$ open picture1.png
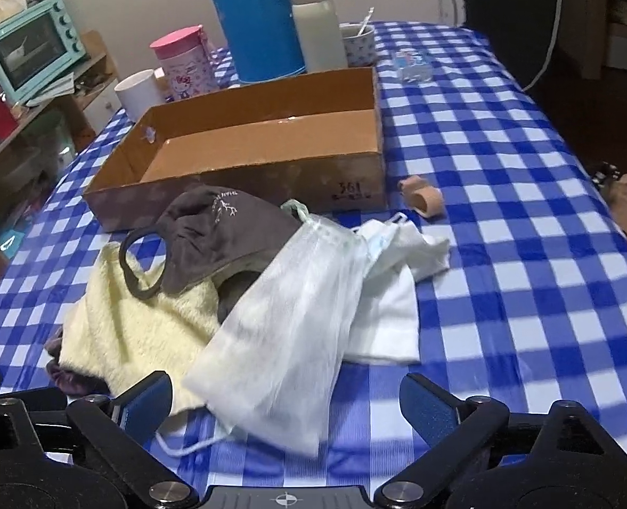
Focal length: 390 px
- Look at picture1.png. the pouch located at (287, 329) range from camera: 24.4 centimetres
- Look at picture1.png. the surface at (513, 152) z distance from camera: 41.5 centimetres
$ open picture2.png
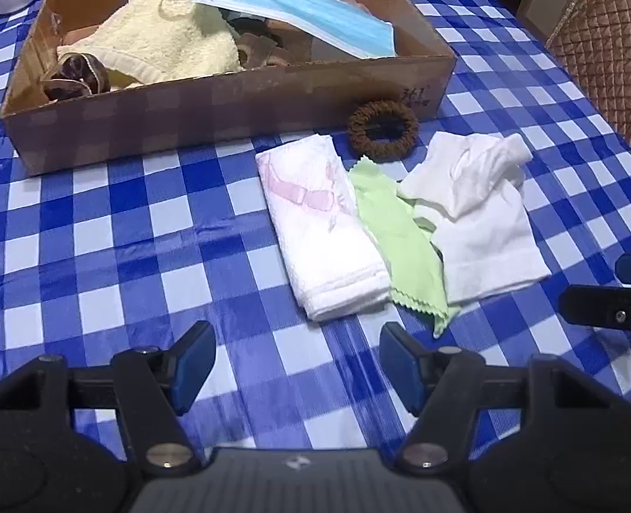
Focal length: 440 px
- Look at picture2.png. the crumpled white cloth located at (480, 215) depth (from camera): 28.7 centimetres
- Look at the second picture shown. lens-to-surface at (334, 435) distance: 22.4 centimetres
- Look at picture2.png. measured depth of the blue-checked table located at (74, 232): 26.4 centimetres
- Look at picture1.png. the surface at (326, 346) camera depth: 24.3 centimetres
